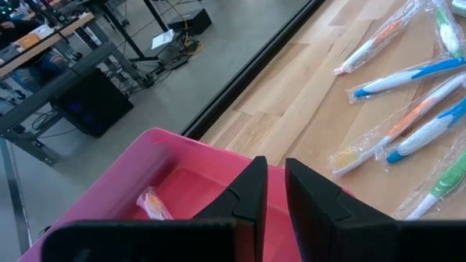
The left/right gap between the gripper fingers and the blue-accented toothbrush near <433, 129> measures 5.3 in to the right.
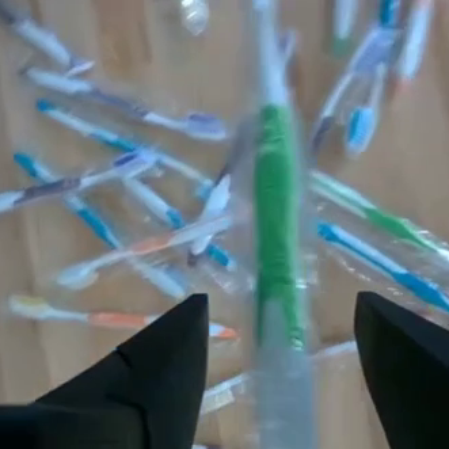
The left/right gap between the gripper fingers and the toothbrush near <328, 187> measures 1.8 in to the right.
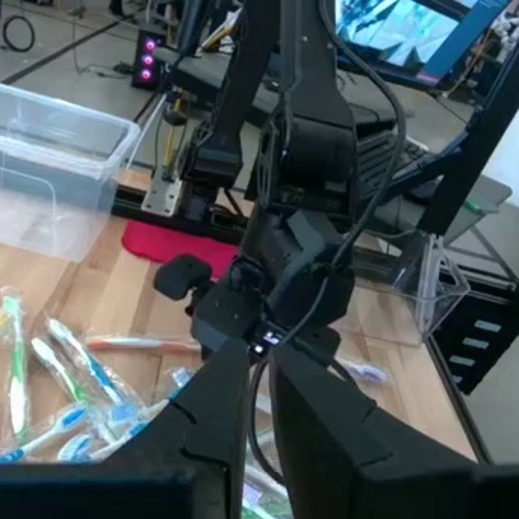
The left/right gap between the gripper fingers and the toothbrush near <67, 422> measures 5.5 in to the left.
